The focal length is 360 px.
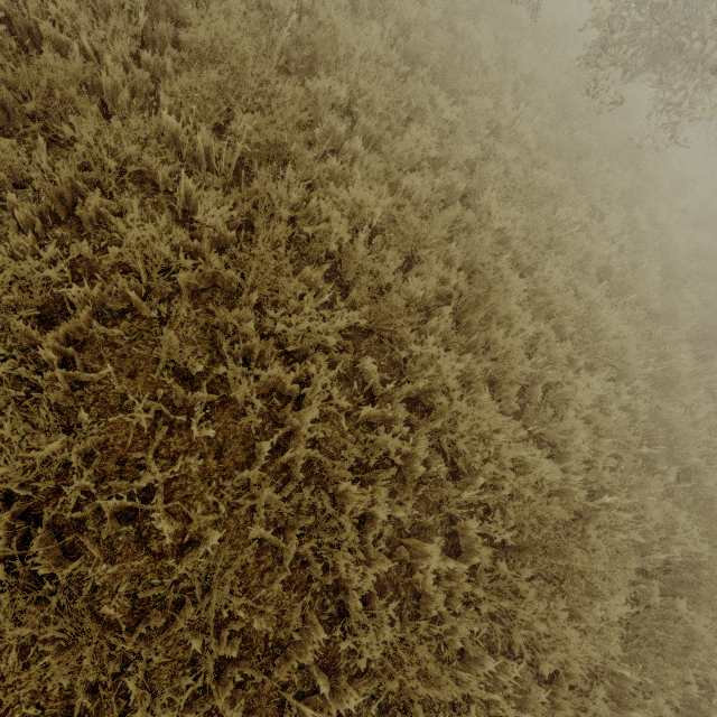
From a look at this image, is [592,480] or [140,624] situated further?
[592,480]

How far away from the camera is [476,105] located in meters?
5.68

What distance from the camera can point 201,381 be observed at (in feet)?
9.52

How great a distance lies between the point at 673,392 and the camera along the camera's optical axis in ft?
17.4

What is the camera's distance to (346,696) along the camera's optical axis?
2.39m

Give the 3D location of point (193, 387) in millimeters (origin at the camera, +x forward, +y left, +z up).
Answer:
(2861, 1319, -228)

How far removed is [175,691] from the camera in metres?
2.20

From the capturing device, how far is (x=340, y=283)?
3891mm

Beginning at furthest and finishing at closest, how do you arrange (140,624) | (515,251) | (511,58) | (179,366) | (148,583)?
(511,58) > (515,251) > (179,366) > (148,583) > (140,624)

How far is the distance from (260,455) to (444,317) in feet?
8.14

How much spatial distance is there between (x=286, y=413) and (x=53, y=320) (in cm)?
181

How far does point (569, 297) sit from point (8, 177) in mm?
5777

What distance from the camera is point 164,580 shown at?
2.36 meters

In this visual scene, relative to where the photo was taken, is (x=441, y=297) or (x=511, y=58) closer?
(x=441, y=297)

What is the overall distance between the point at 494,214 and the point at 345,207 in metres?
2.18

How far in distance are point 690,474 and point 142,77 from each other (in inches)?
334

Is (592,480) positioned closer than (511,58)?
Yes

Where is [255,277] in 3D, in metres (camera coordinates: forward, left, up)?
(3.15, 0.90, 0.71)

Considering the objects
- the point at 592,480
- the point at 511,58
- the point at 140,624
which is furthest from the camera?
the point at 511,58

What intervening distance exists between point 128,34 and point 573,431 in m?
6.35

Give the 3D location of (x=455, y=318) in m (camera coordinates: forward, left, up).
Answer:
(4.51, -1.22, 0.50)

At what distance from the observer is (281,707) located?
239cm

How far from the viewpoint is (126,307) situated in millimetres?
2842
